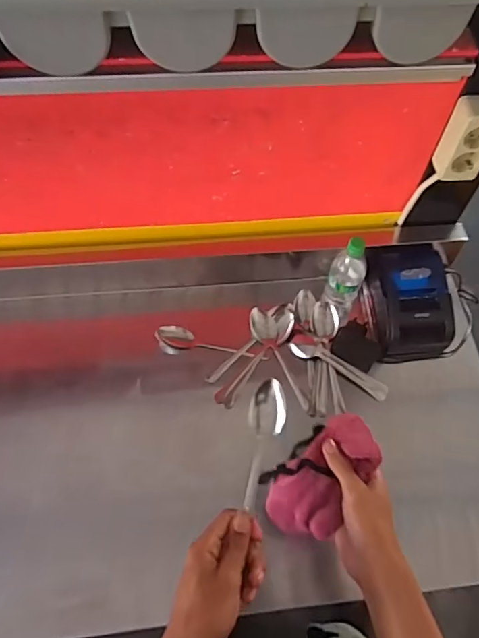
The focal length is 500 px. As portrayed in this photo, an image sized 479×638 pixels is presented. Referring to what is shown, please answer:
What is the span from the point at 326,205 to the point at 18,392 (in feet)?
1.82

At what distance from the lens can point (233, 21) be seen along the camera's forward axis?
444 millimetres

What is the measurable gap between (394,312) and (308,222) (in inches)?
8.19

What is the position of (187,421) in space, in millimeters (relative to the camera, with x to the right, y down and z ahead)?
(-76, 150, 770)

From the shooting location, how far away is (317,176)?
0.70m

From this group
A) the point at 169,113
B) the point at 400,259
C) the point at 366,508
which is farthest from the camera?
the point at 400,259

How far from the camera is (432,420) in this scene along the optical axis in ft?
2.67

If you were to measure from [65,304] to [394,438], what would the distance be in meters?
0.59

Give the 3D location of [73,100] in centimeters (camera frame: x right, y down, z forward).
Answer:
(-18.8, -25.1, 55.7)

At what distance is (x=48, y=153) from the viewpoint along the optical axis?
648 mm

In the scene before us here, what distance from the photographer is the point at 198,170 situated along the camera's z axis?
679 millimetres

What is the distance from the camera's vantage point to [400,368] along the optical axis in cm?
85.6

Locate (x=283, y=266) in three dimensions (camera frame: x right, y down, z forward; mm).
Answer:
(84, -100, 910)

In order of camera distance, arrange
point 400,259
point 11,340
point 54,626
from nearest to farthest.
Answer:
point 54,626 → point 400,259 → point 11,340

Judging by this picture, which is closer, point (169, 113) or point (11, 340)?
point (169, 113)

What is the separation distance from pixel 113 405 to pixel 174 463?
5.51 inches

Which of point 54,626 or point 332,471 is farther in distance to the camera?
point 54,626

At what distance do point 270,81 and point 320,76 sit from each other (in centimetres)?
5.6

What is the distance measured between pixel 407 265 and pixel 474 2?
1.316 ft

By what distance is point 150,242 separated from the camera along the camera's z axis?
0.80 m

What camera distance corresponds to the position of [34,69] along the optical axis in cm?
48.4

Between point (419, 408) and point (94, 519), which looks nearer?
point (94, 519)

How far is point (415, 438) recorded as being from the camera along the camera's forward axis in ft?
2.70
